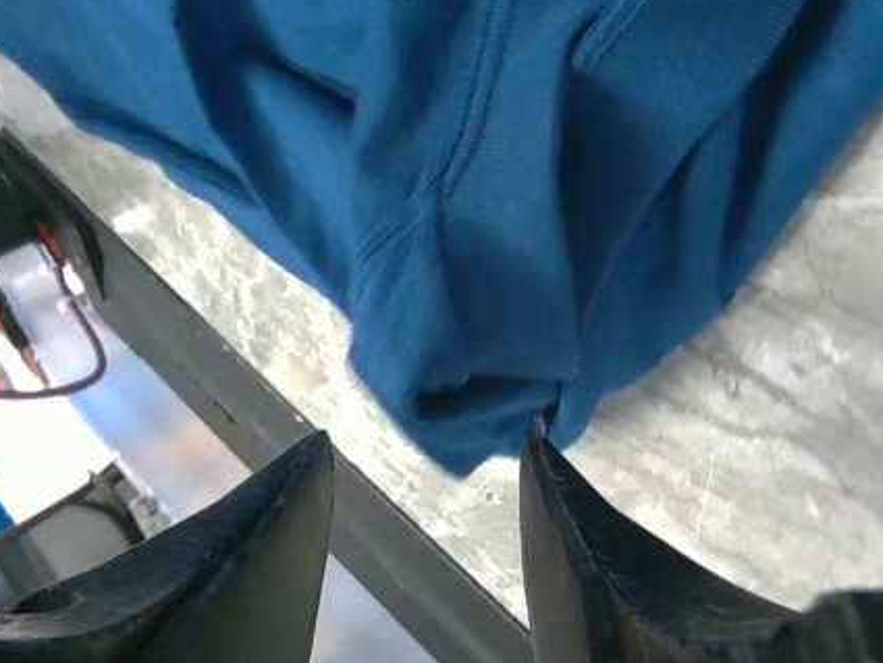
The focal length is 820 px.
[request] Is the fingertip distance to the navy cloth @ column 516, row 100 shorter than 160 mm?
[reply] Yes
